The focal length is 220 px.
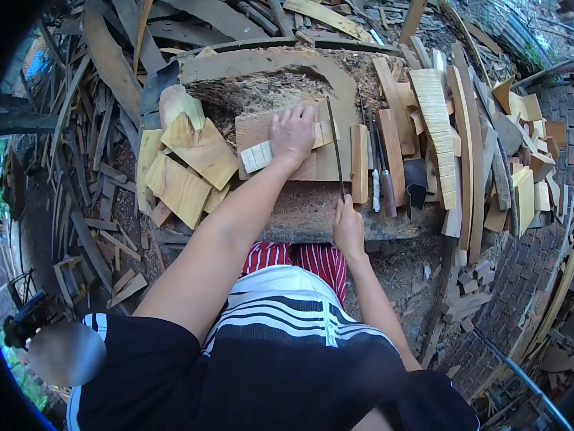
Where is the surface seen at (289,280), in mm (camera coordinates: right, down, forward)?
(3, 118, 389)

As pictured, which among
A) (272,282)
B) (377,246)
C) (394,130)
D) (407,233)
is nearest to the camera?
(272,282)

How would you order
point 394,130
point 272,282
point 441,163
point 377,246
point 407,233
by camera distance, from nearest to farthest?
point 272,282 → point 441,163 → point 394,130 → point 407,233 → point 377,246

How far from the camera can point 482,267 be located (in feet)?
4.312

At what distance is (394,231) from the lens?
2.163 ft

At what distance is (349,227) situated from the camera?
430mm

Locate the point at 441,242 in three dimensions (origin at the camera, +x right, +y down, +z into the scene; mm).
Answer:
(1102, 197, 1297)

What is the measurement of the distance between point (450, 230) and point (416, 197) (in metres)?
0.155

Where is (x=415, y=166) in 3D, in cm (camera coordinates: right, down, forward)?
(38.3, -15.0, 57.1)

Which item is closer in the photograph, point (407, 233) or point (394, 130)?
point (394, 130)

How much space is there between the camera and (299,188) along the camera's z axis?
25.07 inches

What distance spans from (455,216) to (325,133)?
489 mm

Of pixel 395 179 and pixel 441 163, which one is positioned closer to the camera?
pixel 441 163

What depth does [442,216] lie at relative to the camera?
2.133 feet

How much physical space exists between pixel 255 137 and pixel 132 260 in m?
1.382

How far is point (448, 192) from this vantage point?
1.624ft

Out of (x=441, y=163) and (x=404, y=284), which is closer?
(x=441, y=163)

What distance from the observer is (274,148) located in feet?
1.394

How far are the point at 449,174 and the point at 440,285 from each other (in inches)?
51.49

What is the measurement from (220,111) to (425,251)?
1.495m

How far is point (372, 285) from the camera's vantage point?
384mm

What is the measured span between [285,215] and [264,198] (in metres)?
0.339

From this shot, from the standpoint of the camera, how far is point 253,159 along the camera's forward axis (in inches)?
17.44
